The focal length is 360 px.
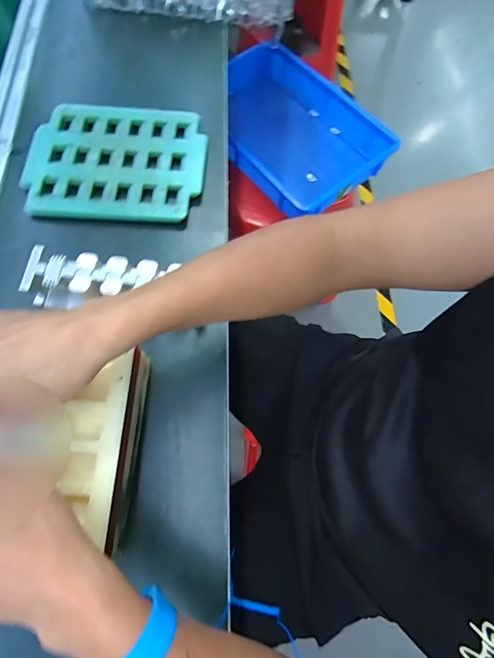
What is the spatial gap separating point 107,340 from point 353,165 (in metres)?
0.767

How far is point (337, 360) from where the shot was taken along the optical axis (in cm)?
51.3

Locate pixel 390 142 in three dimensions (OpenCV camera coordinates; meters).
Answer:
(0.304, -0.394, 0.762)

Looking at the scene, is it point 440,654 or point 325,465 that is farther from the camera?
point 325,465

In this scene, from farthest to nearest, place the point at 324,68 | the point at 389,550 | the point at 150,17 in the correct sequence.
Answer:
the point at 324,68 → the point at 150,17 → the point at 389,550

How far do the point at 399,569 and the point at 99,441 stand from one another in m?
0.258

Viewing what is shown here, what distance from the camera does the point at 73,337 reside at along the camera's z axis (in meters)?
0.245

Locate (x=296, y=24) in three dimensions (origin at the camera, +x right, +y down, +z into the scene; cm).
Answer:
(22.0, -136.6, 161.1)

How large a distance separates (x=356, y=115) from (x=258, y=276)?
0.711 meters

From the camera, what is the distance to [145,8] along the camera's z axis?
1.966ft

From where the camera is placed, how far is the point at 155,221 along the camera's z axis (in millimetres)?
459

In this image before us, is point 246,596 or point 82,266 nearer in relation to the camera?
point 82,266

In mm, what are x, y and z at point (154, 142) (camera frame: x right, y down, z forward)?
(-127, -255, 491)

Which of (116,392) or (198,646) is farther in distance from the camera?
(116,392)

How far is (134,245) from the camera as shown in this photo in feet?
1.536

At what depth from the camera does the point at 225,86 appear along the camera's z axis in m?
0.587

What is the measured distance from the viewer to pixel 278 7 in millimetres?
597

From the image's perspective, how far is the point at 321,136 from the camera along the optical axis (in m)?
0.870

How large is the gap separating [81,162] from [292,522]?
547mm

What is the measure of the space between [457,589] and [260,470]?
0.930 feet

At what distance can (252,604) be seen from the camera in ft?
1.453

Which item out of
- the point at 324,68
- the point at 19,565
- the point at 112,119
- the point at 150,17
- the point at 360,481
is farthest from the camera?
the point at 324,68

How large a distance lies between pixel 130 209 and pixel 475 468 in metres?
0.436
